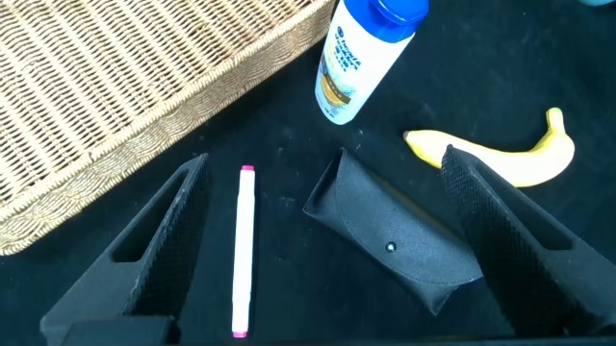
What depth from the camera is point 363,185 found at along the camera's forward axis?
10.93 inches

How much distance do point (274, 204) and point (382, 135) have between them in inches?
5.26

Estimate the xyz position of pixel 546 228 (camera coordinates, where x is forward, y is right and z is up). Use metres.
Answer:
(0.079, 0.063, -0.014)

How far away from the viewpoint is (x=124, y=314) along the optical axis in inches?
2.52

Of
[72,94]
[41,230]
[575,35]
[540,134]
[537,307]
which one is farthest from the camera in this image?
[575,35]

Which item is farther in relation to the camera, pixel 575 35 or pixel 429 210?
pixel 575 35

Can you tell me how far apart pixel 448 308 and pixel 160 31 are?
0.400m

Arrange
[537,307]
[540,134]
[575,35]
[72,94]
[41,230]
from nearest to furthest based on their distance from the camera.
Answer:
[537,307]
[41,230]
[72,94]
[540,134]
[575,35]

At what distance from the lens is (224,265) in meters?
0.287

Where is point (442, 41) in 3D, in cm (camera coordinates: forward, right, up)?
(36.0, 16.4, 15.2)

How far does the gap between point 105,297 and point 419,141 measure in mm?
295

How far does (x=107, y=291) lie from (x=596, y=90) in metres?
0.512

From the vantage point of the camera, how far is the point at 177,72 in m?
0.311

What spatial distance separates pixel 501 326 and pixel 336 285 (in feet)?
0.553

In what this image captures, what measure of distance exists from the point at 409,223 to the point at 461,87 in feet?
0.595

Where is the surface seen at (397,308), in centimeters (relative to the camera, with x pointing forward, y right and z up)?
(29.4, 9.1, -13.1)

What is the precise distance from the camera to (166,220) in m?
0.087

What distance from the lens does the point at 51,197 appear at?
9.28 inches

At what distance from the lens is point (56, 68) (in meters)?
0.297

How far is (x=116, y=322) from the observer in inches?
2.43

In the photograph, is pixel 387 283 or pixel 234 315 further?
pixel 387 283

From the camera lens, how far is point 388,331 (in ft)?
0.950

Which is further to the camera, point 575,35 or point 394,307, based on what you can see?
point 575,35
